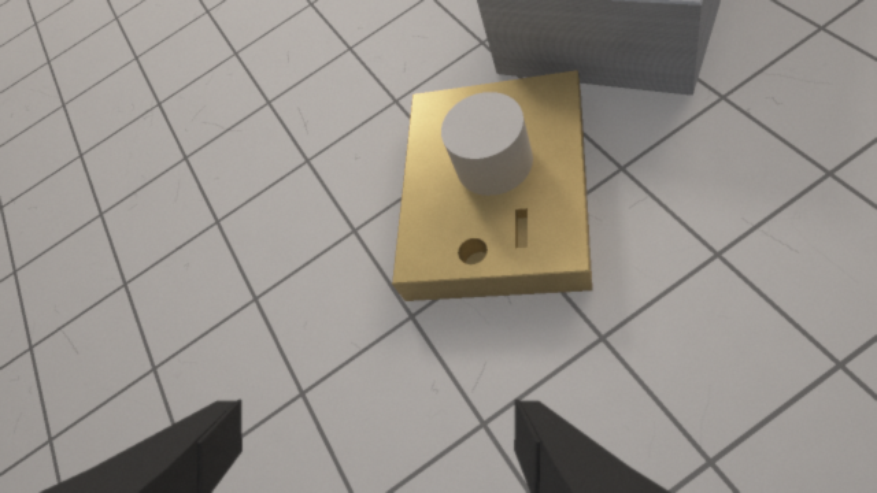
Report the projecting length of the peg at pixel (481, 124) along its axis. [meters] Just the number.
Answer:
0.026
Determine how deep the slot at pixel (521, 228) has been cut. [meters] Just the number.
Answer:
0.007
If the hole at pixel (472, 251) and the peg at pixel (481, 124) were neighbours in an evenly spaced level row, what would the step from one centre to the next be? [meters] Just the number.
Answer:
0.044
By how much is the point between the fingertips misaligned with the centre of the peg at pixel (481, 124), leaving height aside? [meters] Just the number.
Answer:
0.131
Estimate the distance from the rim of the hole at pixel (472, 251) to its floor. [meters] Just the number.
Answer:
0.012
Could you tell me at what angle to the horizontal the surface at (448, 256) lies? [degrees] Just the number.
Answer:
0
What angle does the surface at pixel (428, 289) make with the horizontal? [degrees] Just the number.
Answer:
90
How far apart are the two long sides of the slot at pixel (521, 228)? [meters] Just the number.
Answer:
0.005
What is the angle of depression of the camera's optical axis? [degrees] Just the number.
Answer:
57
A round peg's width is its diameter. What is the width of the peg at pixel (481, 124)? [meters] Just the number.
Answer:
0.034
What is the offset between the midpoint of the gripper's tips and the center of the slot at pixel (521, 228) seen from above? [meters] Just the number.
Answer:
0.100
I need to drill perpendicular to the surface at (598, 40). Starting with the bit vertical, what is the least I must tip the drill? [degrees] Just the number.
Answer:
90
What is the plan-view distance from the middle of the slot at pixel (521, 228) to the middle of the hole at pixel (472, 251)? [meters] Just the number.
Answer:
0.022
